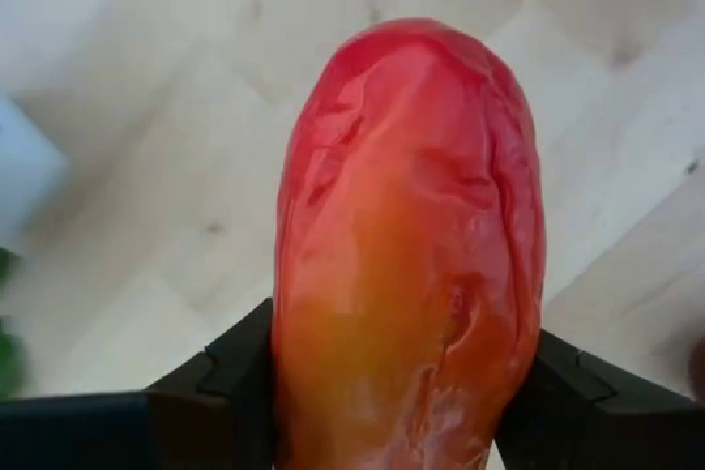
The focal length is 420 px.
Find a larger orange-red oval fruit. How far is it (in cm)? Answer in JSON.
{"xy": [407, 248], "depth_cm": 6.3}
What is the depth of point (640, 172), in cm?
16.8
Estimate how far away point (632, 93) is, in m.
0.166
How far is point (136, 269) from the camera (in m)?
0.199
